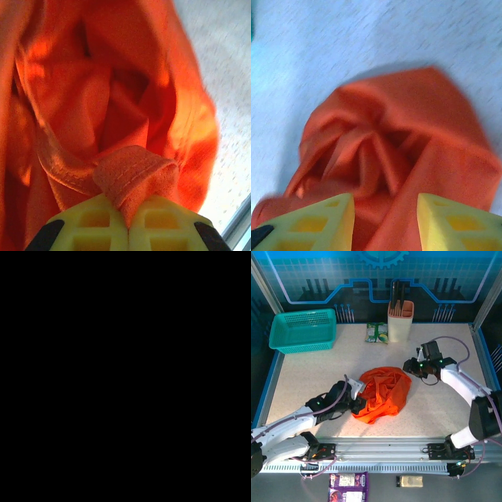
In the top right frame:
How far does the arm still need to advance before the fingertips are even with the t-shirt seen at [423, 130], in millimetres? 86 mm
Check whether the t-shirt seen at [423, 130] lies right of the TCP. Yes
